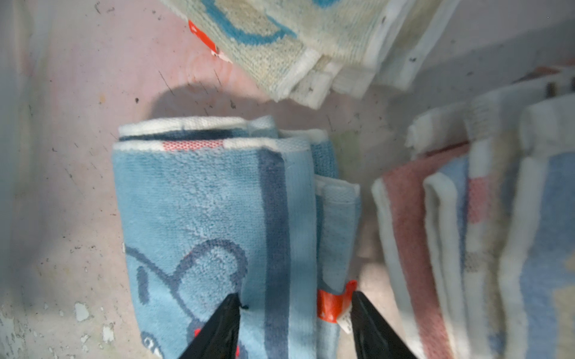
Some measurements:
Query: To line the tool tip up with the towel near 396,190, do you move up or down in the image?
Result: up
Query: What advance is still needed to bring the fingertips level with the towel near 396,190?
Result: 1.5 centimeters
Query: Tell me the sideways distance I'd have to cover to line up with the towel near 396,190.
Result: right 4.5 centimeters
